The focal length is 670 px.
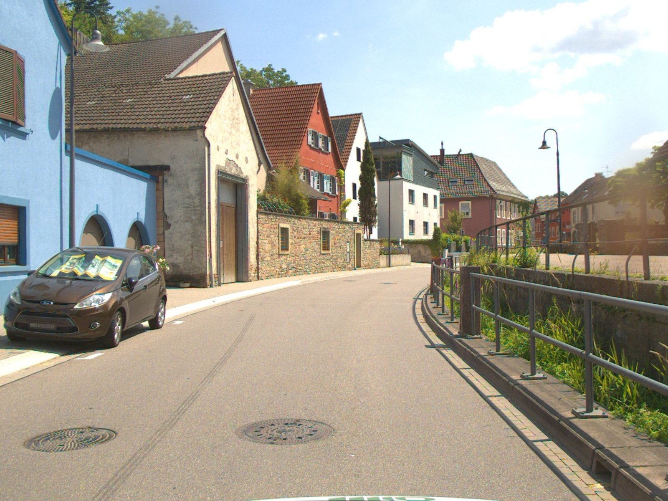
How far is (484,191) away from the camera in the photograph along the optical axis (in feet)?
257

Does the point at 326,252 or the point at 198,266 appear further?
the point at 326,252

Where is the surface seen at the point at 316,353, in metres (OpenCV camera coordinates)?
(-0.27, 1.47, 10.13)

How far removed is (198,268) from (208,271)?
350 millimetres

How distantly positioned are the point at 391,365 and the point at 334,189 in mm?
38190

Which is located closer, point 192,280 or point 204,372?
point 204,372

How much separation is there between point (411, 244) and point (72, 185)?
46.6 metres

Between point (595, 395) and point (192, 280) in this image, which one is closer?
point (595, 395)

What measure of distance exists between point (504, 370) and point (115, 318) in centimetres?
597

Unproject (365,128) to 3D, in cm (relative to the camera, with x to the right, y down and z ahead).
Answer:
(247, -913, 5300)

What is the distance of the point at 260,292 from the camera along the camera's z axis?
23937mm

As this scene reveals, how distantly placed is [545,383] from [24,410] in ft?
17.3

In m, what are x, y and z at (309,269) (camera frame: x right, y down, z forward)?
(-1.30, 0.99, 36.03)

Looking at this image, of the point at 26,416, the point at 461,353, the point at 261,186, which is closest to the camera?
the point at 26,416

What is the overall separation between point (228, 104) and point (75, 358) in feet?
60.6

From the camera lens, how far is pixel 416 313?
16.5m

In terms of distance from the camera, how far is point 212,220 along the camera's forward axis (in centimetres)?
2492

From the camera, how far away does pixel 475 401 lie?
271 inches

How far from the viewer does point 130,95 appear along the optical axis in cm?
2715

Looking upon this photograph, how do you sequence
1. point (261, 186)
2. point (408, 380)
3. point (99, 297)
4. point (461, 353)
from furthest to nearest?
1. point (261, 186)
2. point (99, 297)
3. point (461, 353)
4. point (408, 380)

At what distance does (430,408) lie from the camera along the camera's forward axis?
21.7 ft

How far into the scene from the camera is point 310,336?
12012 mm

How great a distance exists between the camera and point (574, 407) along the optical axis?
5.99 m
